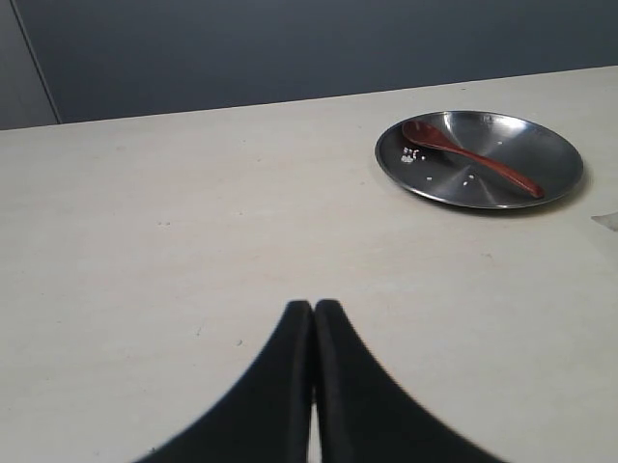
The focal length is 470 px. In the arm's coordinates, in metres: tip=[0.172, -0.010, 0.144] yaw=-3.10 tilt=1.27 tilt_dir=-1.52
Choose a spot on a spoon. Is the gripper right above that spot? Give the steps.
Spoon: pixel (502, 171)
Spot straight below the gripper: below the image
Gap right in the image ≈ 0.181 m
Gap up in the image ≈ 0.309 m
Image right, in the arm's axes = (cos(yaw), sin(yaw)) = (cos(-3.10), sin(-3.10)) = (-0.999, -0.042)
Image up, in the arm's axes = (-sin(yaw), cos(yaw)) = (0.042, -0.999)
Move = gap right * image right + gap up * image up = 0.181 * (-0.999, -0.042) + 0.309 * (0.042, -0.999) = (-0.168, -0.316) m
Goal = tip + move = (0.172, -0.010) + (-0.168, -0.316) = (0.004, -0.326) m
Distance to move = sqrt((-0.168)^2 + (-0.316)^2) = 0.358 m
Lined up (within 0.02 m)? 0.358 >= 0.02, so no
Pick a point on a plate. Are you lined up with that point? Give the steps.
Plate: pixel (551, 153)
Spot straight below the gripper: below the image
Gap right in the image ≈ 0.241 m
Gap up in the image ≈ 0.343 m
Image right, in the arm's axes = (cos(yaw), sin(yaw)) = (cos(-3.10), sin(-3.10)) = (-0.999, -0.042)
Image up, in the arm's axes = (-sin(yaw), cos(yaw)) = (0.042, -0.999)
Move = gap right * image right + gap up * image up = 0.241 * (-0.999, -0.042) + 0.343 * (0.042, -0.999) = (-0.226, -0.353) m
Goal = tip + move = (0.172, -0.010) + (-0.226, -0.353) = (-0.054, -0.363) m
Distance to move = sqrt((-0.226)^2 + (-0.353)^2) = 0.419 m
Lined up (within 0.02 m)? 0.419 >= 0.02, so no
